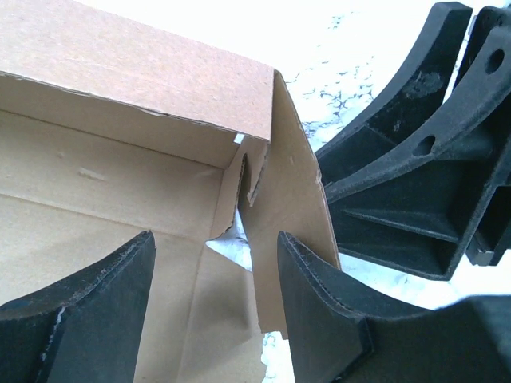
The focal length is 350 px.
Still short of the box located at (x=93, y=171) after the jaws advance 10 centimeters straight ahead? Answer: No
Q: lateral offset of the box located at (x=93, y=171) from the end effector's fingertips. In cm, please. A rough figure will do. Leave out the unit. Count right as positive. Answer: -7
